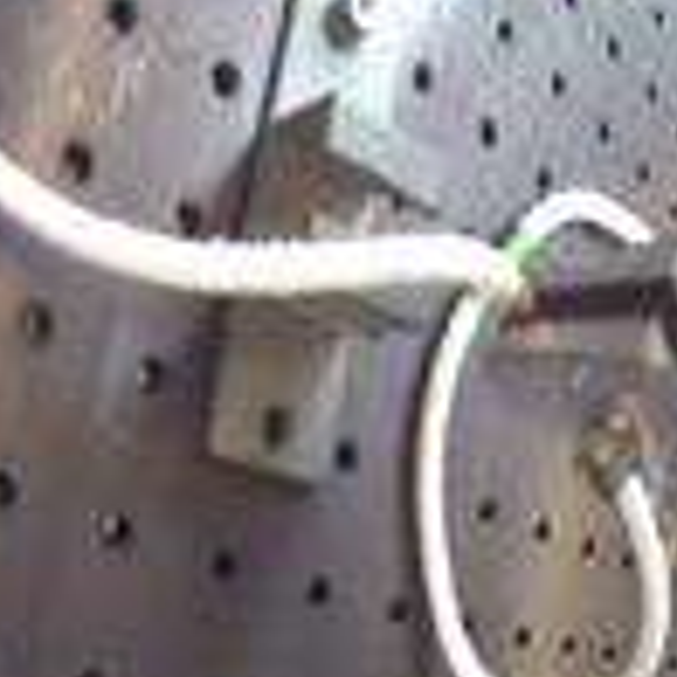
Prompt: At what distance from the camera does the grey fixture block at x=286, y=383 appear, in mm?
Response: About 154 millimetres

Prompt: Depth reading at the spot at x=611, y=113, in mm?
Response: About 223 millimetres

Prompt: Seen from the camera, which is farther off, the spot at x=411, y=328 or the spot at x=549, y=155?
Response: The spot at x=549, y=155

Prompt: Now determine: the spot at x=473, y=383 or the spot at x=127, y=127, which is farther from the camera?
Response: The spot at x=473, y=383

